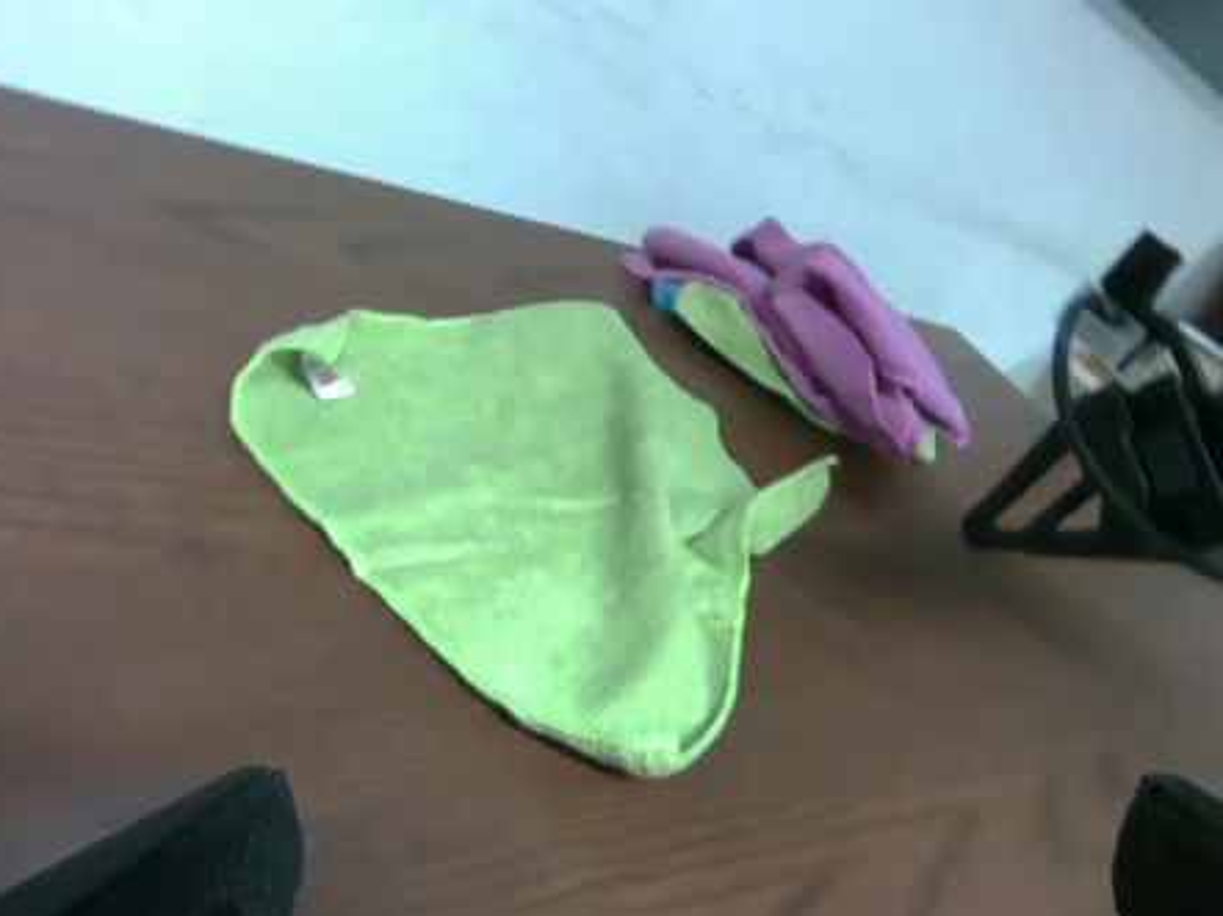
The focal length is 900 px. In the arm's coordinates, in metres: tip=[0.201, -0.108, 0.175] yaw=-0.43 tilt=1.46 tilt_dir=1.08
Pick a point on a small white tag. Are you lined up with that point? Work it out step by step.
Small white tag: at (325, 377)
Going straight down, the gripper lands: below the picture
Offset right in the picture ≈ -0.103 m
Offset up in the picture ≈ 0.314 m
Picture right, in the arm's axes = (cos(yaw), sin(yaw)) = (cos(-0.43), sin(-0.43)) = (0.909, -0.417)
Picture up, in the arm's axes = (-sin(yaw), cos(yaw)) = (0.417, 0.909)
Move = offset right × picture right + offset up × picture up = -0.103 × (0.909, -0.417) + 0.314 × (0.417, 0.909) = (0.037, 0.328) m
Target = tip + move = (0.201, -0.108) + (0.037, 0.328) = (0.238, 0.220) m
Distance to move = √(0.037² + 0.328²) = 0.330 m
Lined up (within 0.02 m)? 0.330 ≥ 0.02, so no
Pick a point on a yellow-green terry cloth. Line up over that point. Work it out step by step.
Yellow-green terry cloth: at (504, 466)
Going straight down, the gripper lands: below the picture
Offset right in the picture ≈ -0.011 m
Offset up in the picture ≈ 0.313 m
Picture right, in the arm's axes = (cos(yaw), sin(yaw)) = (cos(-0.43), sin(-0.43)) = (0.909, -0.417)
Picture up, in the arm's axes = (-sin(yaw), cos(yaw)) = (0.417, 0.909)
Move = offset right × picture right + offset up × picture up = -0.011 × (0.909, -0.417) + 0.313 × (0.417, 0.909) = (0.121, 0.289) m
Target = tip + move = (0.201, -0.108) + (0.121, 0.289) = (0.322, 0.181) m
Distance to move = √(0.121² + 0.289²) = 0.313 m
Lined up already (within 0.02 m)? 0.313 ≥ 0.02, so no
